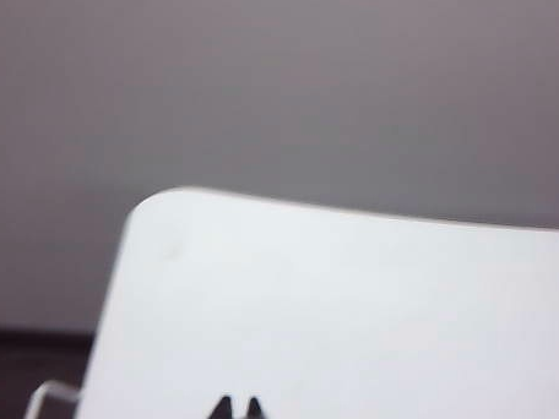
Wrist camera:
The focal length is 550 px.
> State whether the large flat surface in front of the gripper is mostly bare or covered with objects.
mostly bare
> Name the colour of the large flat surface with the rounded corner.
white
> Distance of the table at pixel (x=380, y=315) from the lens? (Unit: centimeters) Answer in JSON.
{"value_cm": 39.4}
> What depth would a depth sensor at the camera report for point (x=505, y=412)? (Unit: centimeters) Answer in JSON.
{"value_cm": 34.2}
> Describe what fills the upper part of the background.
a plain grey wall or similar plain surface
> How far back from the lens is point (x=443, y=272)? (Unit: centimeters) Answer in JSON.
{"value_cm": 43.8}
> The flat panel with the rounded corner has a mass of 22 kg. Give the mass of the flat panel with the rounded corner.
22 kg
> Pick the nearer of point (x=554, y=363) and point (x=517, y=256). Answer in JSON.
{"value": "point (x=554, y=363)"}
